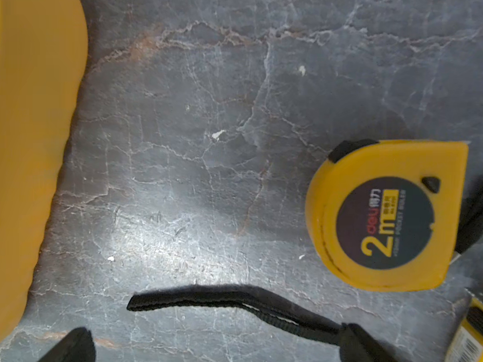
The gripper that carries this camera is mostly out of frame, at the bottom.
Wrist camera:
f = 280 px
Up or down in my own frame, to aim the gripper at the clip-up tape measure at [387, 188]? up
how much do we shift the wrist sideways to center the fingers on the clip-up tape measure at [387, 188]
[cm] right by 6.6
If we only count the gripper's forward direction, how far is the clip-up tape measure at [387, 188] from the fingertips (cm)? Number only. 3.4
